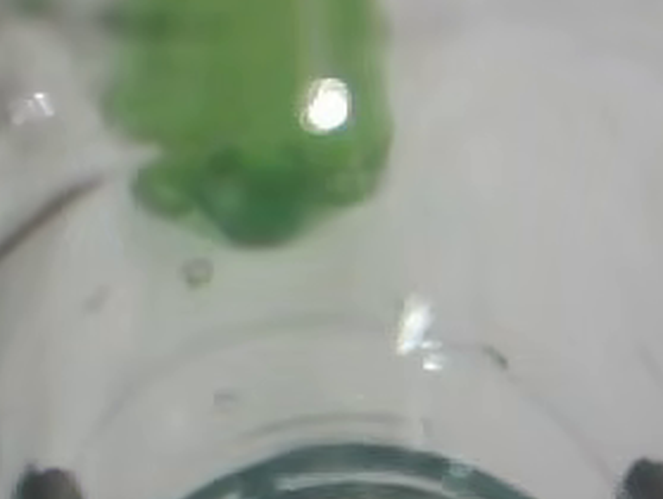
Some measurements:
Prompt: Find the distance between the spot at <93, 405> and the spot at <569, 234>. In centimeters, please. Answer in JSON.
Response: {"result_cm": 10.0}

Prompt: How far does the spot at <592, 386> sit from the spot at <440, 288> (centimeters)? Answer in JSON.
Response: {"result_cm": 3.8}

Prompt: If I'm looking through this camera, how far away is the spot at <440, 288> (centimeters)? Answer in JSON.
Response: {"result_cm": 23.0}

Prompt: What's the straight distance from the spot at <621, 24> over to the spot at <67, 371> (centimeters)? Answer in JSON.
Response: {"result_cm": 15.8}

